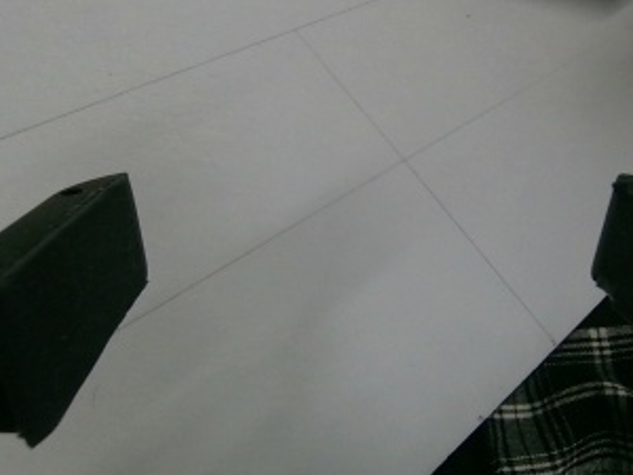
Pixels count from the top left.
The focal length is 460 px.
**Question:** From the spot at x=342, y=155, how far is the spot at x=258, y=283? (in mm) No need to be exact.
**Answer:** 74 millimetres or so.

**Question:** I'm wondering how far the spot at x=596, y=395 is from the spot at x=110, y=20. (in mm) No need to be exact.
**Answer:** ~305 millimetres

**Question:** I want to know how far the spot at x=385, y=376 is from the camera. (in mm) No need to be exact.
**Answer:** About 177 millimetres from the camera.

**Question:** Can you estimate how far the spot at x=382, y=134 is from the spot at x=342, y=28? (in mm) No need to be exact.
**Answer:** Just about 70 millimetres.

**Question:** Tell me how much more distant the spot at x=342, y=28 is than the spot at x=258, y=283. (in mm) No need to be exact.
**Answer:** The spot at x=342, y=28 is farther by 65 millimetres.

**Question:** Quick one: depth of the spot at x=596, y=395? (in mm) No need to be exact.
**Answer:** 228 millimetres.

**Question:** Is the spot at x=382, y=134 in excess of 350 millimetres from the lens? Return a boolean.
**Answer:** false

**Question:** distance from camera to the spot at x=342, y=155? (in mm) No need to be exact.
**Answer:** About 215 millimetres.

